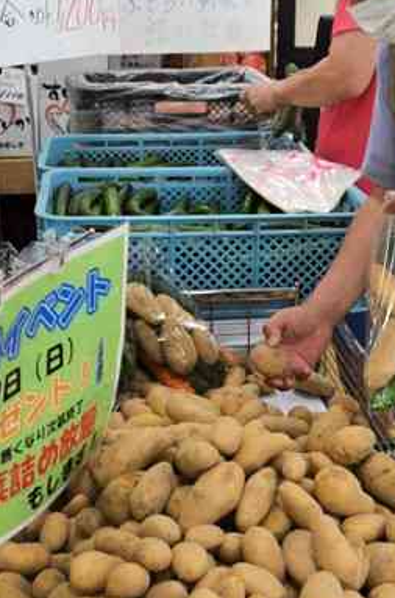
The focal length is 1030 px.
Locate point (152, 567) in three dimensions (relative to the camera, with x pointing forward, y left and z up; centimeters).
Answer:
(93, 4, -24)

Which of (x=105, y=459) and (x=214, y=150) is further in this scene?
(x=214, y=150)

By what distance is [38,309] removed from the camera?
99 cm

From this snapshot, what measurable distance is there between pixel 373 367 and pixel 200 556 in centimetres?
41

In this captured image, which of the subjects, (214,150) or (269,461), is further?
(214,150)

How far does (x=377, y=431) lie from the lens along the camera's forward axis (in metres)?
1.30

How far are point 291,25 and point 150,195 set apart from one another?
2.53 meters

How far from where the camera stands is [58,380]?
104 centimetres

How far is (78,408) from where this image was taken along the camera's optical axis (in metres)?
1.08

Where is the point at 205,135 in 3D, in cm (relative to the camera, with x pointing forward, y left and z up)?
(247, -2, 39)

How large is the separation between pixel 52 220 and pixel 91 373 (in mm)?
633

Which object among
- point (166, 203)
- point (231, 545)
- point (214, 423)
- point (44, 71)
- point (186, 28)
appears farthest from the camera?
point (44, 71)

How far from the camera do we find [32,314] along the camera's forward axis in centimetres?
98

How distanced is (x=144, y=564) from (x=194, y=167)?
4.55 ft

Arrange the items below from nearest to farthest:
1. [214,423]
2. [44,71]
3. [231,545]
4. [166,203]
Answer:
[231,545] < [214,423] < [166,203] < [44,71]

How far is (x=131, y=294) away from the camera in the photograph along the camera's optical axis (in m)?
1.46

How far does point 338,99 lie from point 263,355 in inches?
45.8

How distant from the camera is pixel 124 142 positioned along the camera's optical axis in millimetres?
2429

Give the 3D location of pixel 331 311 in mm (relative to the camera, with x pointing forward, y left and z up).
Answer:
(1479, -195, -18)

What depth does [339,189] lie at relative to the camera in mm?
1907

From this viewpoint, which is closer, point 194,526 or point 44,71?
point 194,526

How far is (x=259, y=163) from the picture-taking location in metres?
2.07

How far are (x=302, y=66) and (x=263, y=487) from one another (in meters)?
3.66
